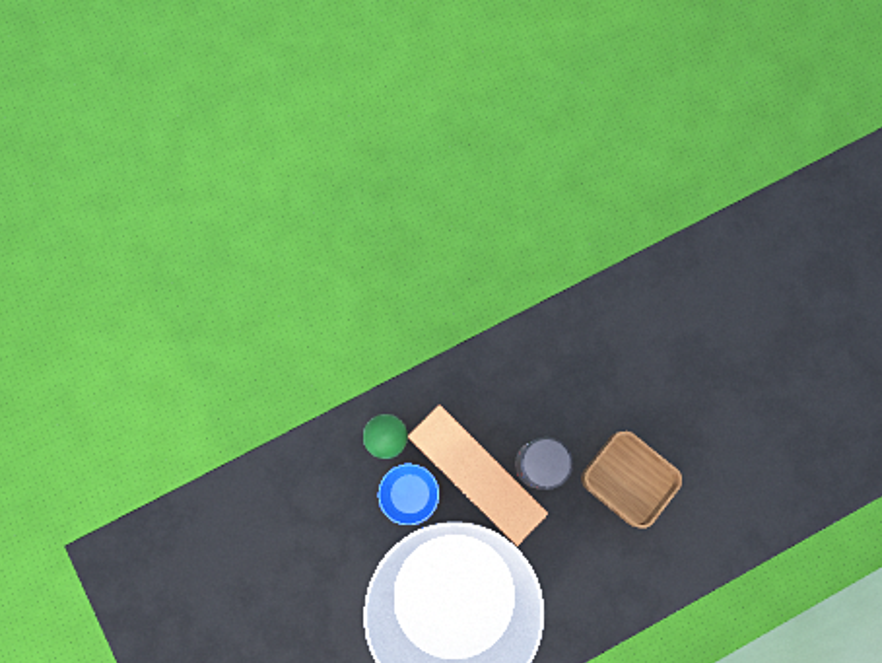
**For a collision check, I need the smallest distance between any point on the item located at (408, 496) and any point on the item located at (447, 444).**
14 mm

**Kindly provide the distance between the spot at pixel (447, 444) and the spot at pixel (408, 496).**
109 mm

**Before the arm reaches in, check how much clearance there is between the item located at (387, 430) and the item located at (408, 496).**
16 mm

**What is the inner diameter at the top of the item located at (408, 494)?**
85 mm

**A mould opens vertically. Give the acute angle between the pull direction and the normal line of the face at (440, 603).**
0°

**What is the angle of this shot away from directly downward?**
11°

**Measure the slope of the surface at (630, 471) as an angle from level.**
0°

